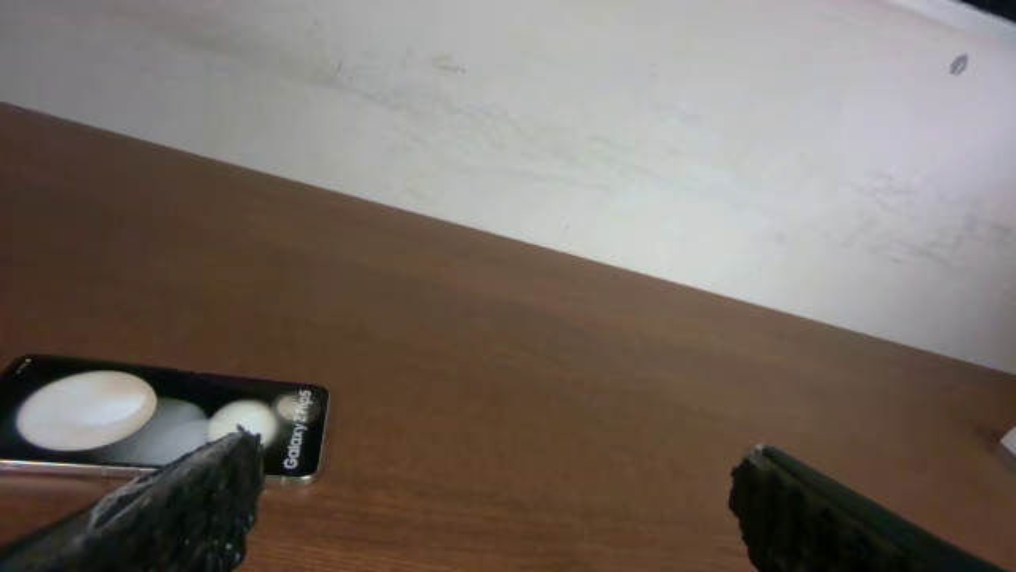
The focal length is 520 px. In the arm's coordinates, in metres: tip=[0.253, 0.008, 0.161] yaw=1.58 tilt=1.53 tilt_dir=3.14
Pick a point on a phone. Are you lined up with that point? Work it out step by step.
Phone: pixel (100, 418)
Spot straight below the gripper: below the picture
Gap right in the picture: about -0.173 m
Gap up in the picture: about 0.133 m
Picture right, in the arm's axes = (cos(yaw), sin(yaw)) = (cos(1.58), sin(1.58)) = (-0.009, 1.000)
Picture up, in the arm's axes = (-sin(yaw), cos(yaw)) = (-1.000, -0.009)
Move = gap right * picture right + gap up * picture up = -0.173 * (-0.009, 1.000) + 0.133 * (-1.000, -0.009) = (-0.131, -0.174) m
New position = tip + move = (0.253, 0.008) + (-0.131, -0.174) = (0.122, -0.166) m
Length of the move = sqrt((-0.131)^2 + (-0.174)^2) = 0.218 m
Lined up (within 0.02 m)? 0.218 >= 0.02, so no
